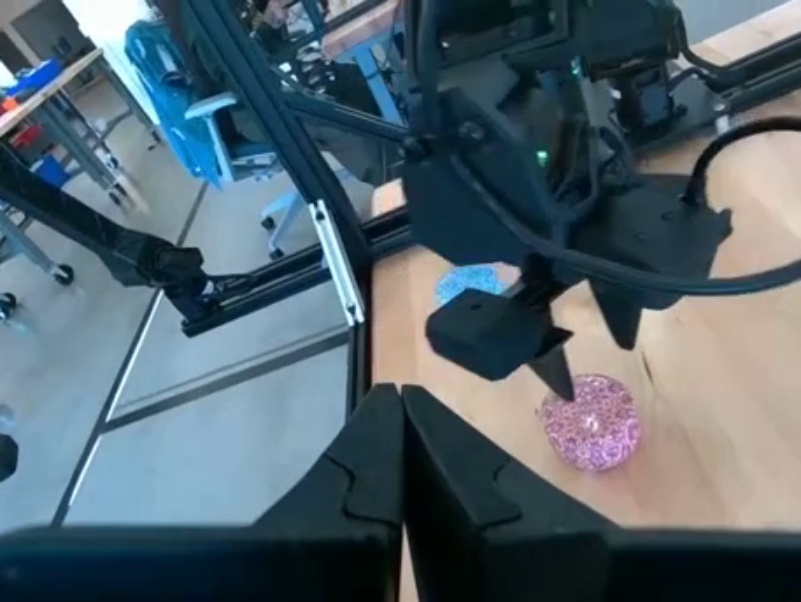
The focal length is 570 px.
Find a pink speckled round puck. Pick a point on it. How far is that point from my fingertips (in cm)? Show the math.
Where the fingertips would meet: at (405, 408), depth ≈ 10.9 cm
Pink speckled round puck: at (591, 423), depth ≈ 37.9 cm
Forward = object depth − fingertip depth = 37.9 − 10.9 = 27.0 cm
Right of the fingertips ≈ 15.1 cm
Down from the fingertips ≈ 5.6 cm
Total distance = √(forward² + right² + down²) = √(27.0² + 15.1² + 5.6²) = 31.4 cm
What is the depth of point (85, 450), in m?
2.374
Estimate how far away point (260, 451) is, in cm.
185.0
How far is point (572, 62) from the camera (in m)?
0.246
